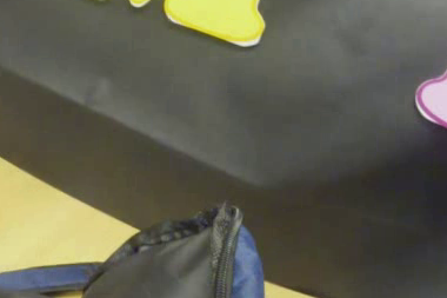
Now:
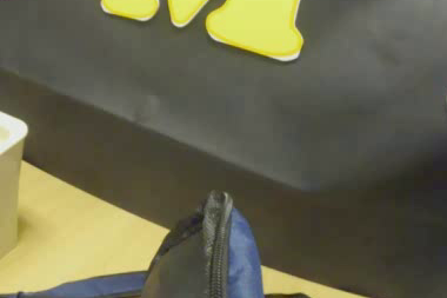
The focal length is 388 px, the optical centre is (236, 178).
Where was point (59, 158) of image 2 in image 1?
[7, 140]
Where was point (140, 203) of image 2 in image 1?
[88, 190]
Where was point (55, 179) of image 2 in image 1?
[5, 163]
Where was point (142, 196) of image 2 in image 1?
[90, 183]
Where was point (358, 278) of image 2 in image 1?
[312, 279]
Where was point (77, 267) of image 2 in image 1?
[16, 258]
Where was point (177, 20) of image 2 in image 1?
[135, 0]
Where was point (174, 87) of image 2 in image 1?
[127, 71]
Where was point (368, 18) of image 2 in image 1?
[337, 5]
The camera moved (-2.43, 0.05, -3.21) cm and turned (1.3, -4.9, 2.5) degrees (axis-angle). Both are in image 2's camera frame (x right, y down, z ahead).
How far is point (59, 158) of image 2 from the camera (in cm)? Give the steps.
Match in image 1: (7, 140)
Lens distortion: too large to triangulate
Depth by eye ~ 68.0 cm
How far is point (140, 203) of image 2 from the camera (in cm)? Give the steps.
Match in image 1: (88, 190)
Lens distortion: too large to triangulate
Depth by eye ~ 65.1 cm
